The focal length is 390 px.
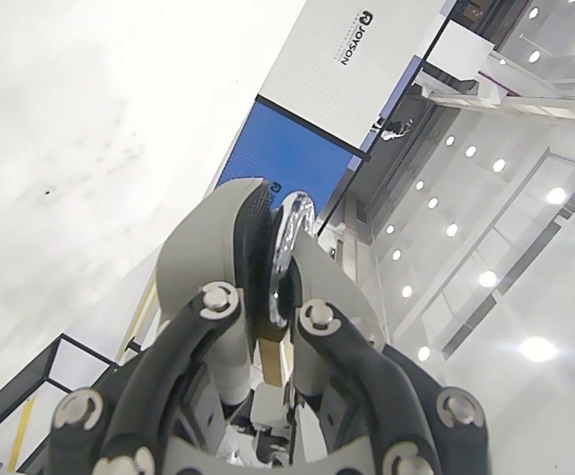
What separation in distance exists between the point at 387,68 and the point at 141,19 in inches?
119.61

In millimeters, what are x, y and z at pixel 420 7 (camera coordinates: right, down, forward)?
(951, -1632, 2661)

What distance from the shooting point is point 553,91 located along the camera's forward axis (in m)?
7.818

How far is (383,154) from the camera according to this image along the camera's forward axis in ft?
36.779

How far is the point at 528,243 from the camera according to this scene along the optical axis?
7.687 m

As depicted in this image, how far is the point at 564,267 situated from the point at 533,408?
2.609 m

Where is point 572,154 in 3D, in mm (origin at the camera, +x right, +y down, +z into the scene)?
(5704, -1644, 7604)

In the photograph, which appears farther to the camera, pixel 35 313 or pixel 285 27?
pixel 285 27

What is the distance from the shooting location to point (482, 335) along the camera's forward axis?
786.6cm

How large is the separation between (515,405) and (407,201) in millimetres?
5296

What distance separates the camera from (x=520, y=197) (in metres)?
8.172

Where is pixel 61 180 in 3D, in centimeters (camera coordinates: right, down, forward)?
(-13.1, -3.3, 21.7)

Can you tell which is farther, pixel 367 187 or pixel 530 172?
pixel 367 187

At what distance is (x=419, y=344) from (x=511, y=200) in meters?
3.681

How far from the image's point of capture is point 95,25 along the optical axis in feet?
0.554

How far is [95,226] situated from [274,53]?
0.394 meters

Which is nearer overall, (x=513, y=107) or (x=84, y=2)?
(x=84, y=2)

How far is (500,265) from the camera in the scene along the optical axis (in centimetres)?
794.3

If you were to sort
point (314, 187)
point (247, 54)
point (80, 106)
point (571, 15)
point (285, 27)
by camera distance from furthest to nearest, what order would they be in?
point (571, 15), point (314, 187), point (285, 27), point (247, 54), point (80, 106)

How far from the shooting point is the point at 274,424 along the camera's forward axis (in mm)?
230

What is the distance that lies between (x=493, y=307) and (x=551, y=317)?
1063 millimetres

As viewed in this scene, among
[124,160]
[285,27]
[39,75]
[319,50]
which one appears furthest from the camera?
[319,50]

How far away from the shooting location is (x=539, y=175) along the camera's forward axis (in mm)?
8044
